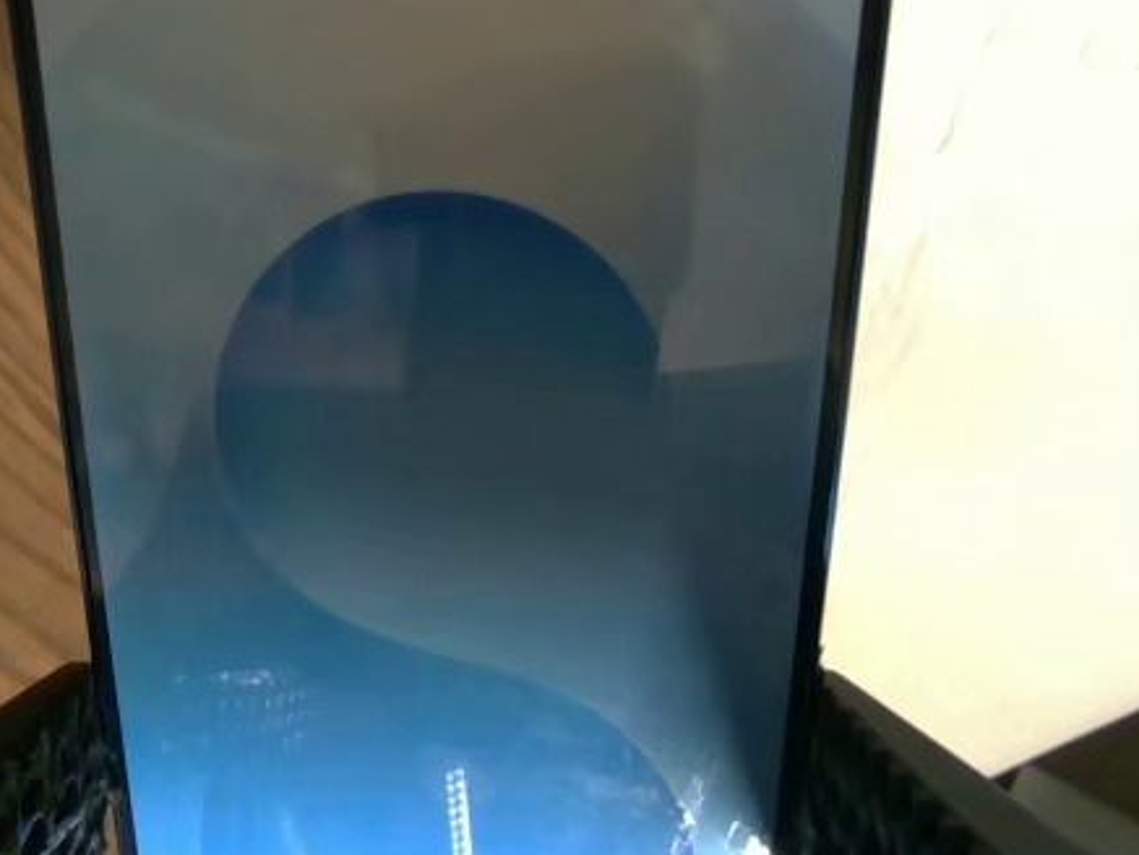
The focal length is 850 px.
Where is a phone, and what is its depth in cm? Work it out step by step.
Location: (449, 183)
Endpoints: (61, 414), (843, 414)
Apparent span = 843 - 61 = 782 px
Physical span ≈ 7.6 cm
Distance = focal length × physical span / apparent span = 850 × 7.6 / 782 = 8.3 cm
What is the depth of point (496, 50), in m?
0.07
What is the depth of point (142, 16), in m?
0.07
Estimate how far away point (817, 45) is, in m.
0.07
